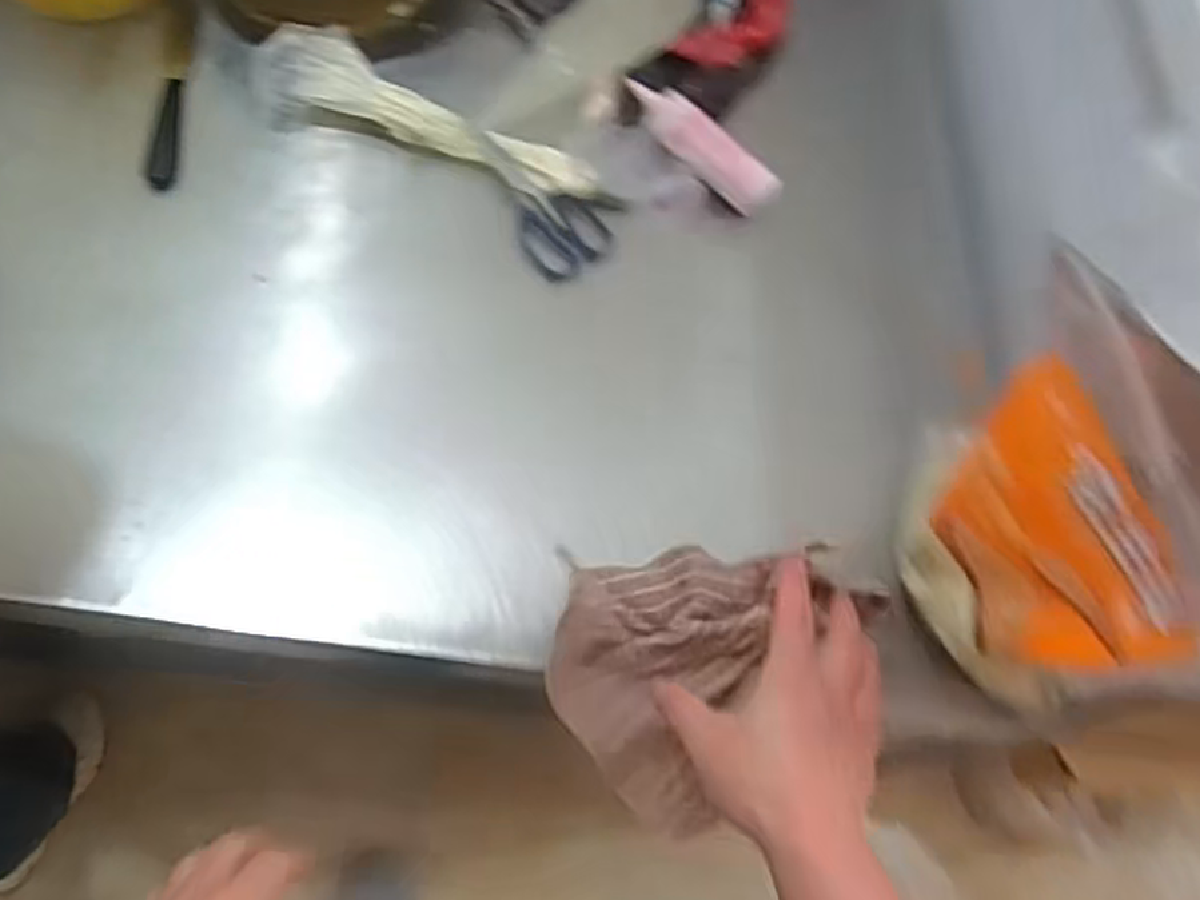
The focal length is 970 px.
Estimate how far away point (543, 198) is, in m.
0.859
